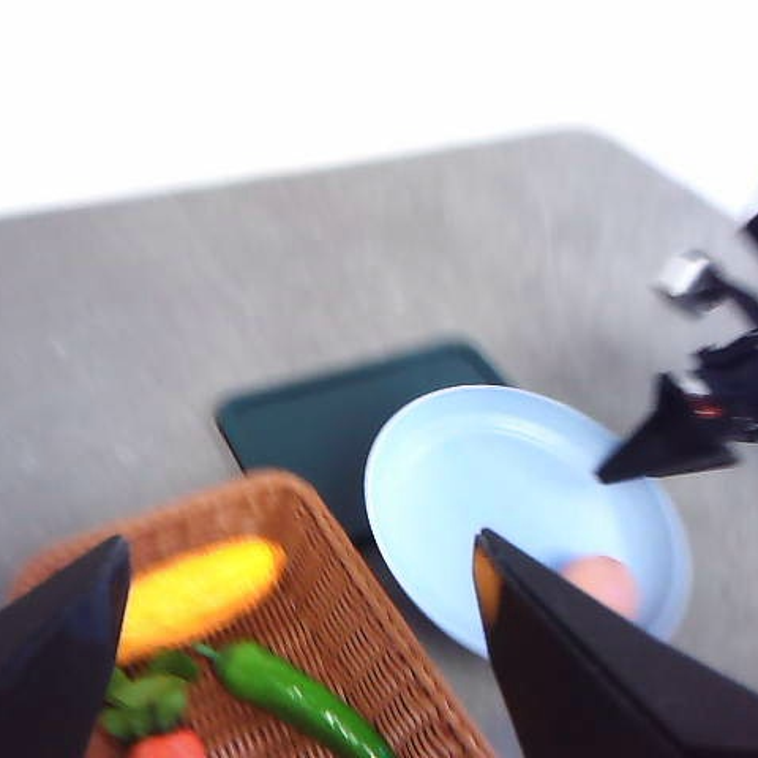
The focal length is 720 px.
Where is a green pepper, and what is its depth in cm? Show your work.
Pixel: (251, 671)
Edges: (283, 721), (308, 677)
Size in pixels = sqrt((308 - 283)**2 + (721 - 677)**2) = 51 px
True size ~ 2.7 cm
Depth = focal length * true size / size in pixels = 720 * 2.7 / 51 = 38.1 cm
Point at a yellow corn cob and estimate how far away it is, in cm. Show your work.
Pixel: (188, 596)
Edges: (183, 553), (209, 633)
Size in pixels = sqrt((209 - 183)**2 + (633 - 553)**2) = 84 px
True size ~ 5.0 cm
Depth = focal length * true size / size in pixels = 720 * 5.0 / 84 = 42.9 cm
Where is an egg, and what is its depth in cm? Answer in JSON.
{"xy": [602, 577], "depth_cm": 46.9}
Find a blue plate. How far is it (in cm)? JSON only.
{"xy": [469, 458], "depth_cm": 53.6}
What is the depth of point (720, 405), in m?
0.453
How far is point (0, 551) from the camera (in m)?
0.491
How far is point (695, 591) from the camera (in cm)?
54.5
